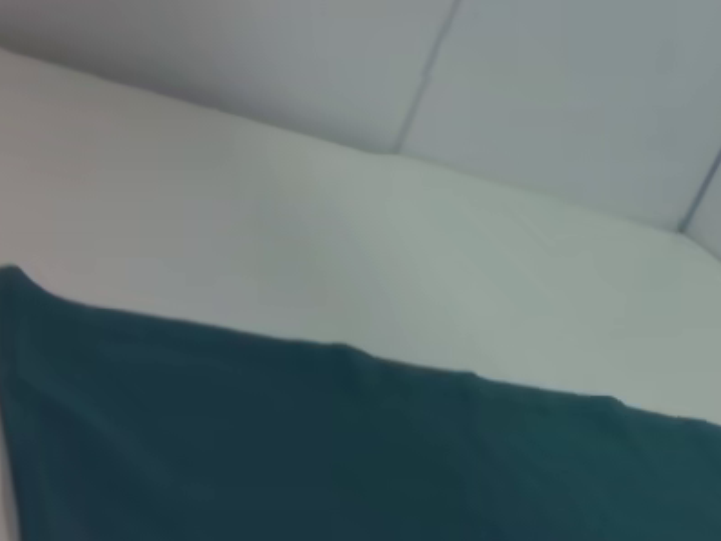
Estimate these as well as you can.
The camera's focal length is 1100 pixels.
**Question:** Please report the distance between the lens and pixel (x=404, y=68).
Options: 230 in | 71 in | 128 in | 39 in
**Answer:** 39 in

**Question:** how far pixel (x=129, y=31) from pixel (x=329, y=396)
Options: 18 in | 10 in
**Answer:** 18 in

**Question:** What's the range from the camera to pixel (x=681, y=413)?
Options: 29 in | 17 in
**Answer:** 29 in

**Question:** Give me the range from the camera to pixel (x=122, y=376).
Options: 20 in | 28 in
**Answer:** 20 in

**Question:** Pixel (x=309, y=353) from pixel (x=122, y=376), distance?
Options: 9 in | 19 in | 5 in | 37 in
**Answer:** 5 in

**Question:** Which is at a greater distance from the camera, pixel (x=262, y=229) or pixel (x=129, y=31)?
Options: pixel (x=262, y=229) | pixel (x=129, y=31)
**Answer:** pixel (x=129, y=31)

**Question:** Quick one: depth of pixel (x=329, y=396)?
Options: 11 in | 22 in
**Answer:** 22 in

**Question:** Report the depth value at pixel (x=309, y=353).
Options: 5 in | 48 in | 23 in | 11 in
**Answer:** 23 in

